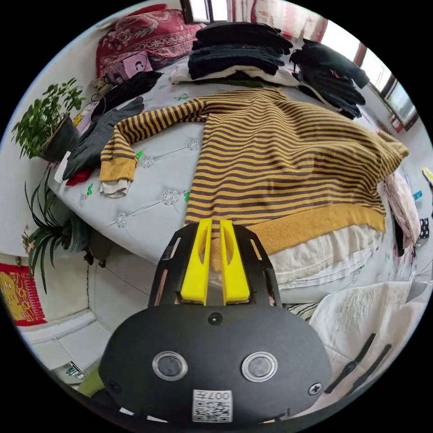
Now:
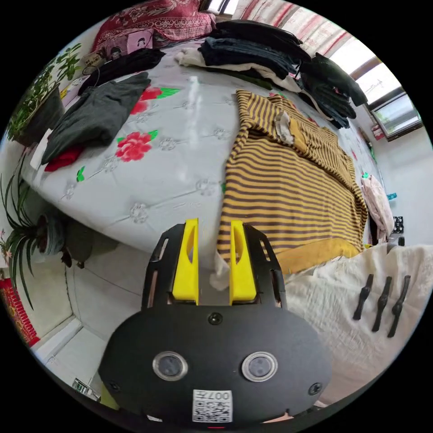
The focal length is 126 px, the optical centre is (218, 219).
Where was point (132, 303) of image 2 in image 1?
[146, 304]
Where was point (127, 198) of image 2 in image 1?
[116, 208]
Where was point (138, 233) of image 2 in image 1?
[121, 236]
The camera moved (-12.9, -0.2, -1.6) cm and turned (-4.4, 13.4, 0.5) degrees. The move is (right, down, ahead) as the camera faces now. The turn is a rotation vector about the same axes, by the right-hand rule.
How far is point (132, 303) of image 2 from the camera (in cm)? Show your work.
In image 1: (146, 304)
Lens distortion: too large to triangulate
Depth by eye ~ 88.9 cm
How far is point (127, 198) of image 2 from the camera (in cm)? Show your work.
In image 1: (116, 208)
Lens distortion: too large to triangulate
Depth by eye ~ 19.2 cm
